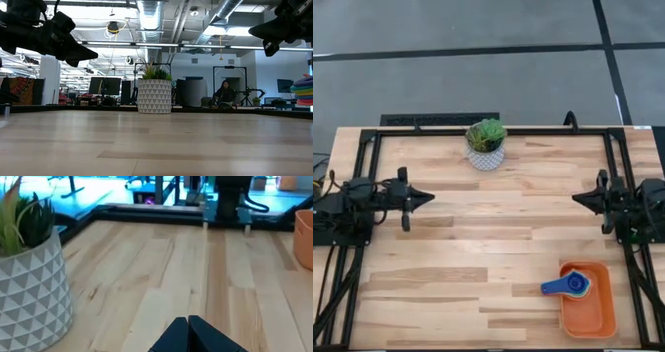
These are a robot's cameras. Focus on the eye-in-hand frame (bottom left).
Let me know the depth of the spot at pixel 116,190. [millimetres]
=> 3653 millimetres.
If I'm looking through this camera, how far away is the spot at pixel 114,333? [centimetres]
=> 34.0 centimetres.
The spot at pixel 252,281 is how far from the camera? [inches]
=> 18.3 inches.
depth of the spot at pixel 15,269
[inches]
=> 10.3 inches.
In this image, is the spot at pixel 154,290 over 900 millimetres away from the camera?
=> No.
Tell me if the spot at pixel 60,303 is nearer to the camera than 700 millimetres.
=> Yes.
